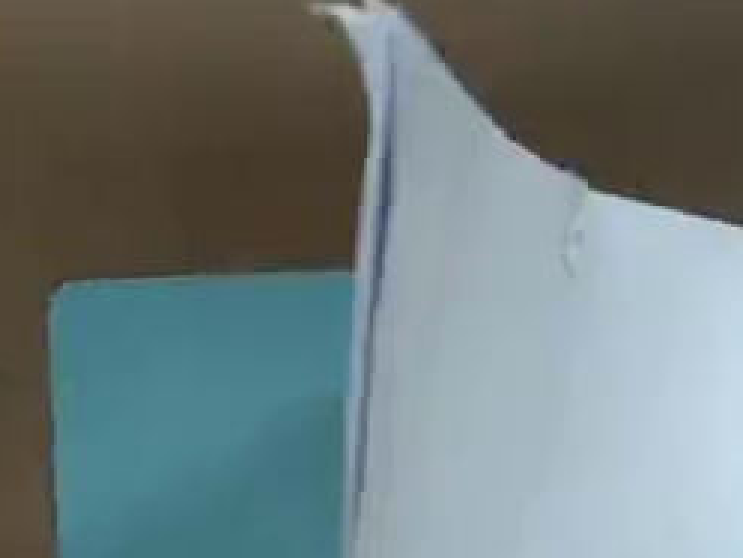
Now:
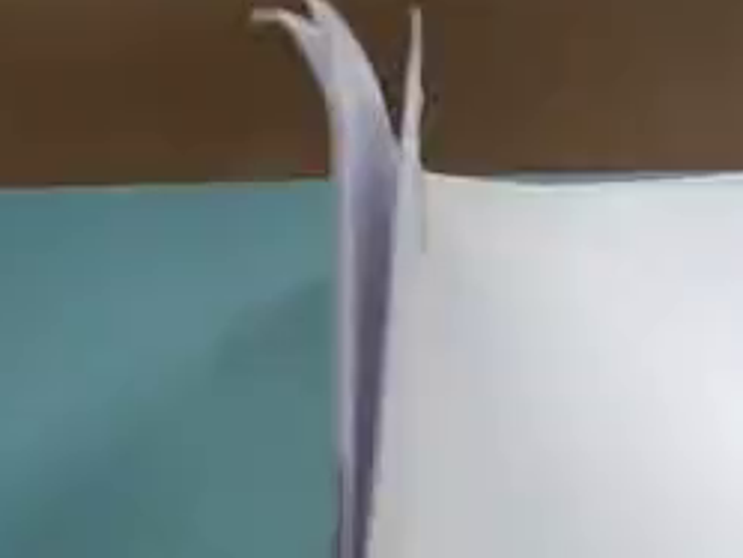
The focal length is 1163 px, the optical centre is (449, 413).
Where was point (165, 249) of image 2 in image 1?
[339, 326]
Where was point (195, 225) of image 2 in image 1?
hidden
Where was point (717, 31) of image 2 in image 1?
out of view
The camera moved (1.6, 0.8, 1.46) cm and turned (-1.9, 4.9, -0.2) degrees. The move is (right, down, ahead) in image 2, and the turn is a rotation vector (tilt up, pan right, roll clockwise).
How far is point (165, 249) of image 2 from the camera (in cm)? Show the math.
Match in image 1: (339, 326)
Lens distortion: small
Corrected for the turn = (339, 326) rotated by (1.9, -4.9, 0.2) degrees = (237, 285)
Disparity in x = 237 - 165 = 72 px
Pixels from centre = 237 - 449 = -212 px
Depth = (focal length * move right - pixels from centre * move ahead) / disparity = (1163 * 1.6 - (-212) * 1.46) / 72 = (1860.8 - (-309.52)) / 72 = 2170.32 / 72 = 30.1 cm
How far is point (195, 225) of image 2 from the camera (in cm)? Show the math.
Match in image 1: hidden, so can't triangulate
Depth: about 29.7 cm
